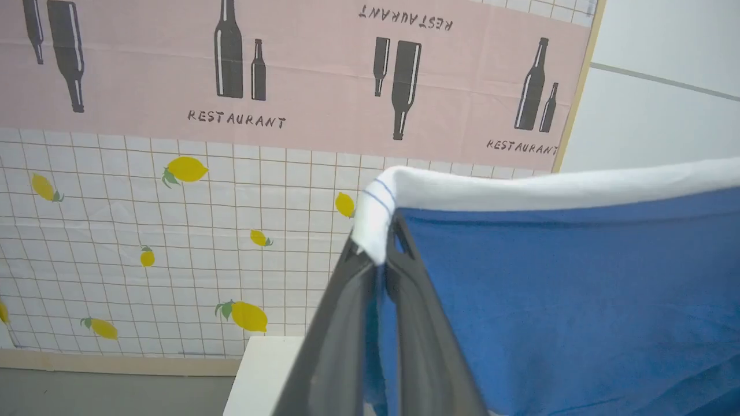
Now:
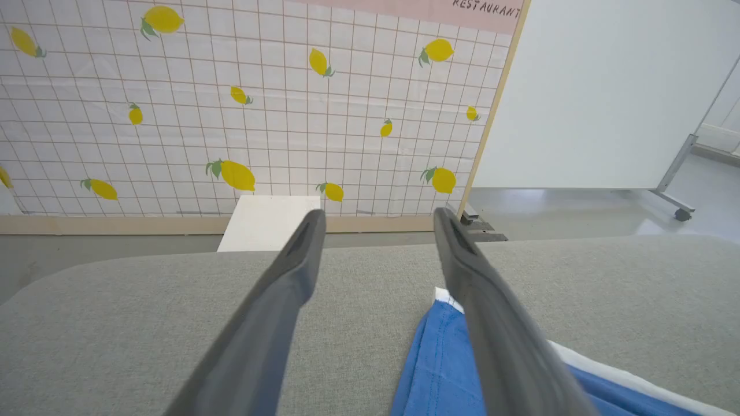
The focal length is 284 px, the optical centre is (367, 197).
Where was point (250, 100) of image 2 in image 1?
[269, 242]
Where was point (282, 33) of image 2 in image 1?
[309, 179]
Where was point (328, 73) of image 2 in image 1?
[354, 214]
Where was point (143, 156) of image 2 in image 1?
[149, 296]
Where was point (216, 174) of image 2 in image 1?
[226, 315]
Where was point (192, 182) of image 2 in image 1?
[199, 323]
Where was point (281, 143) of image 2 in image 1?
[299, 283]
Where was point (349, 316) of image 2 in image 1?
out of view
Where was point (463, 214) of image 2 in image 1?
hidden
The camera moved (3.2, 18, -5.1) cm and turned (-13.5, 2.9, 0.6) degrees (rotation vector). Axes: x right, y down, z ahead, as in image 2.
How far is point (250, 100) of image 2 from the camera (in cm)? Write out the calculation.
Match in image 1: (269, 242)
Lens distortion: small
Without the rotation = (269, 242) rotated by (13.5, -2.9, -0.6) degrees = (254, 176)
Parallax in y = 176 - 100 = 76 px
Pixels from centre = 176 - 197 = -21 px
Depth = (focal length * move down - pixels from centre * move ahead) / parallax = (284 * 18 - (-21) * (-5.1)) / 76 = (5112 - 107.1) / 76 = 5004.9 / 76 = 65.9 cm
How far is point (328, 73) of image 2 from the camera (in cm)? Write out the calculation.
Match in image 1: (354, 214)
Lens distortion: small
Without the rotation = (354, 214) rotated by (13.5, -2.9, -0.6) degrees = (339, 147)
Parallax in y = 147 - 73 = 74 px
Pixels from centre = 147 - 197 = -50 px
Depth = (focal length * move down - pixels from centre * move ahead) / parallax = (284 * 18 - (-50) * (-5.1)) / 74 = (5112 - 255) / 74 = 4857 / 74 = 65.6 cm
